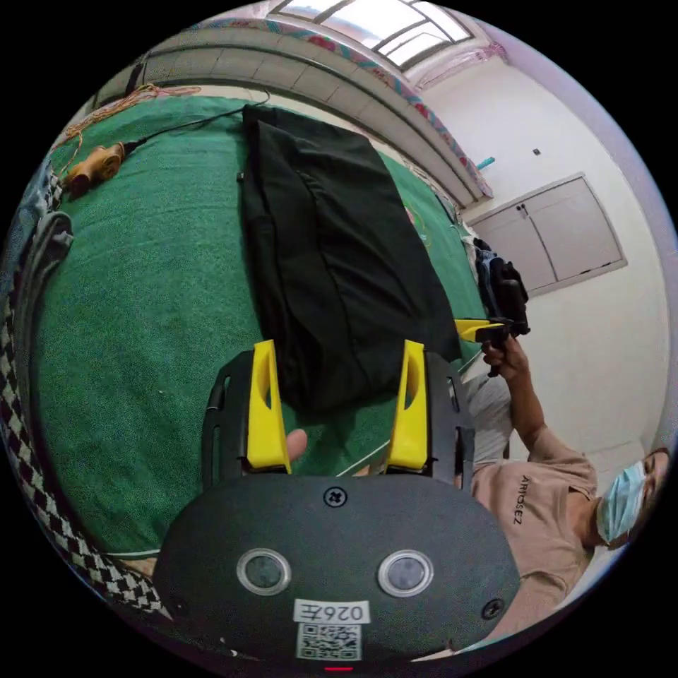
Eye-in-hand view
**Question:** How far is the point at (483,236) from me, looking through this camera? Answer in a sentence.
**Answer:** From the lens, the point at (483,236) is about 1786 mm away.

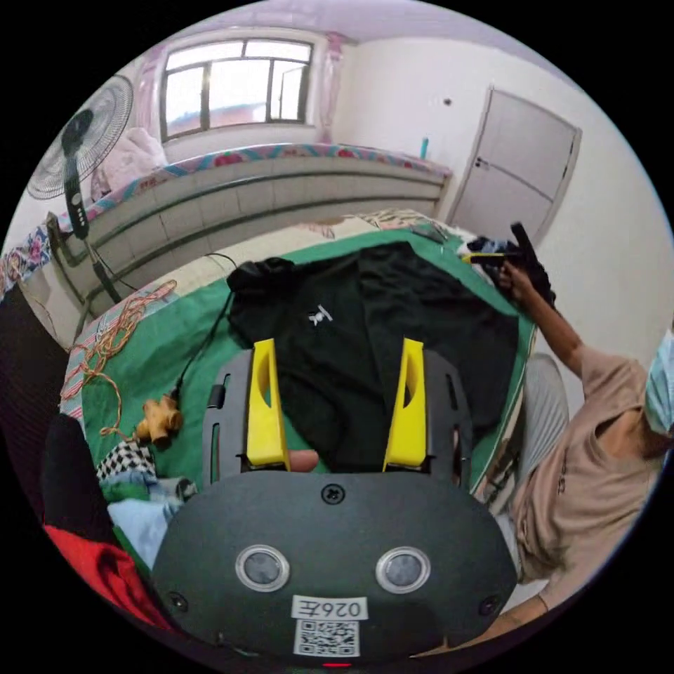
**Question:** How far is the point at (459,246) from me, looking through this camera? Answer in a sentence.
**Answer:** From the lens, the point at (459,246) is about 806 mm away.

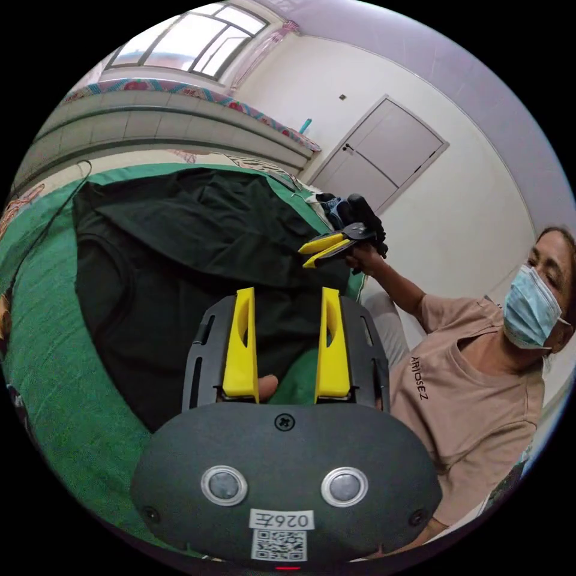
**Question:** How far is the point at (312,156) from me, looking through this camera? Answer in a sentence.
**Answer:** From the lens, the point at (312,156) is about 1943 mm away.

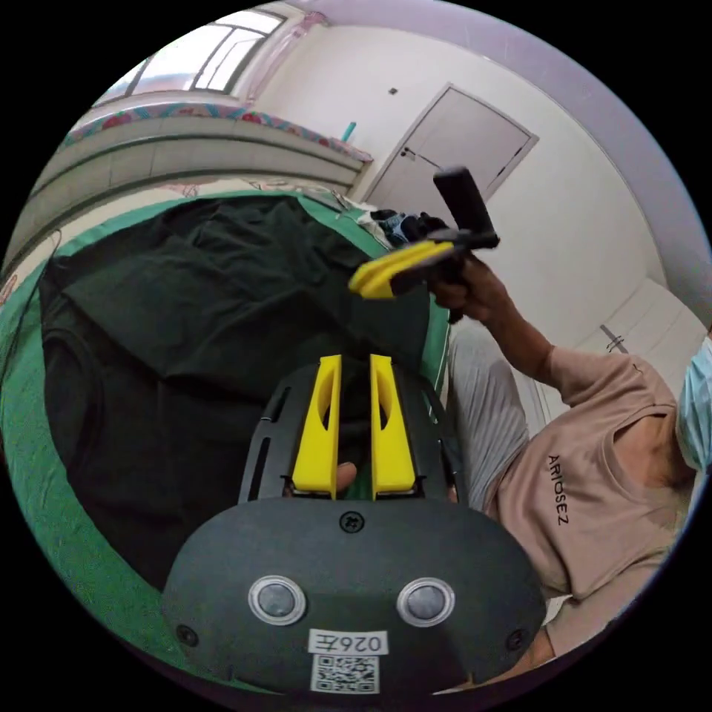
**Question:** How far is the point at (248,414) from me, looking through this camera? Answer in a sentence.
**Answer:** From the lens, the point at (248,414) is about 160 mm away.

